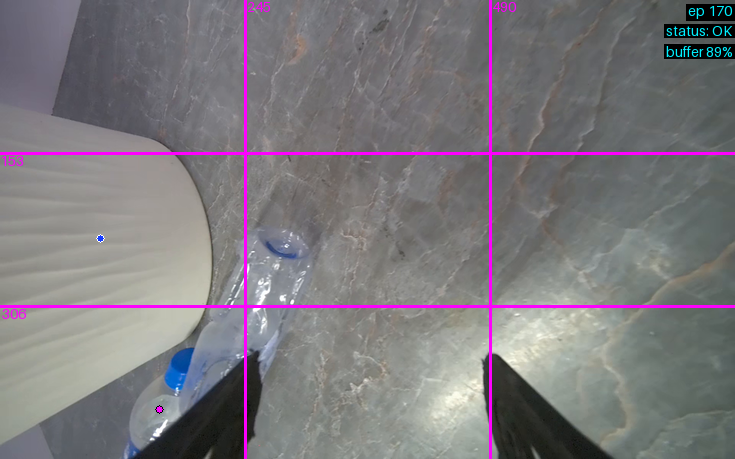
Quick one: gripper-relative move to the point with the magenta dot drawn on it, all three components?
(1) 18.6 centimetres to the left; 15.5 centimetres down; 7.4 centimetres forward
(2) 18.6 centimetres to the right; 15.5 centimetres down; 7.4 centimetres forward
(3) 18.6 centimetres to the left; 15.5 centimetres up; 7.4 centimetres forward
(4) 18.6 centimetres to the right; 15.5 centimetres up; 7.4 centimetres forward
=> (1) 18.6 centimetres to the left; 15.5 centimetres down; 7.4 centimetres forward
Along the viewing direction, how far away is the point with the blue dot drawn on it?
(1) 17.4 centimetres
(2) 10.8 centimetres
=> (1) 17.4 centimetres
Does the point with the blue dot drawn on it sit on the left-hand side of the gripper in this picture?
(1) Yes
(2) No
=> (1) Yes
